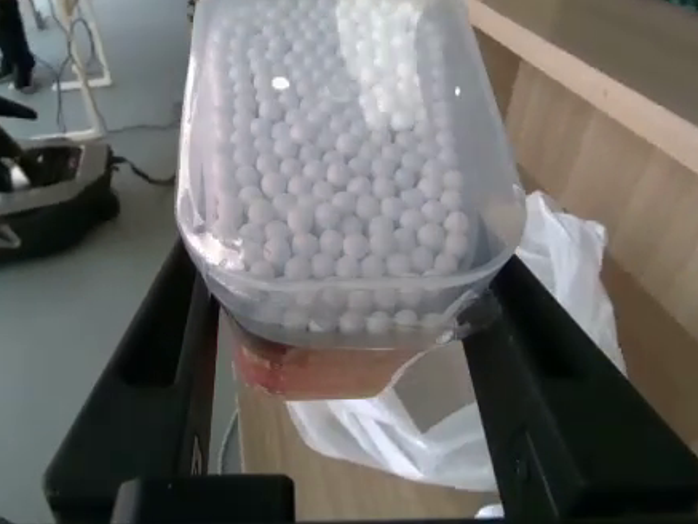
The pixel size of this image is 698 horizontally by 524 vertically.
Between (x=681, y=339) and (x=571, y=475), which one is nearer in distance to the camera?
(x=571, y=475)

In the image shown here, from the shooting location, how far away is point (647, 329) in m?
0.60

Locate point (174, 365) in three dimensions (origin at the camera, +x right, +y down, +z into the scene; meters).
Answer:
(-0.028, 0.016, 0.080)

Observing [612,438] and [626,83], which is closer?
[612,438]

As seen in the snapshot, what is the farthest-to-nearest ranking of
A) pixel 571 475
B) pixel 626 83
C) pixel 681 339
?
pixel 681 339 → pixel 626 83 → pixel 571 475

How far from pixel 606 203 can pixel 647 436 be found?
2.260 feet

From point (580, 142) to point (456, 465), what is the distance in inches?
20.76

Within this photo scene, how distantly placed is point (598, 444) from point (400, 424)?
1.056 ft

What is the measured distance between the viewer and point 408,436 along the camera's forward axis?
1.228ft

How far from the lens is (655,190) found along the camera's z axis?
0.62m

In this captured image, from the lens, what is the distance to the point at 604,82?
1.405 feet

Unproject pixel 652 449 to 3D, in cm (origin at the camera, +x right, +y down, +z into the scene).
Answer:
(3.9, 2.5, 7.4)

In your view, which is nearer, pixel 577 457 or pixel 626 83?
pixel 577 457

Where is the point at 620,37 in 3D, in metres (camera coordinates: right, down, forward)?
(0.253, -0.212, 0.515)

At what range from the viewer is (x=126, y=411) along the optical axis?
2.78 inches

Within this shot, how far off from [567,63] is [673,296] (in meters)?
0.30

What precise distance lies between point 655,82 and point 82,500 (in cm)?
47.3

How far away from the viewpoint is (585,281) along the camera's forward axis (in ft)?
1.55

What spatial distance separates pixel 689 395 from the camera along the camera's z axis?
1.761 ft

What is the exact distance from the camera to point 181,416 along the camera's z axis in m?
0.07

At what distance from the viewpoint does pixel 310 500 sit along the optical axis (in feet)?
1.40

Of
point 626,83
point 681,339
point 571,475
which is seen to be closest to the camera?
point 571,475
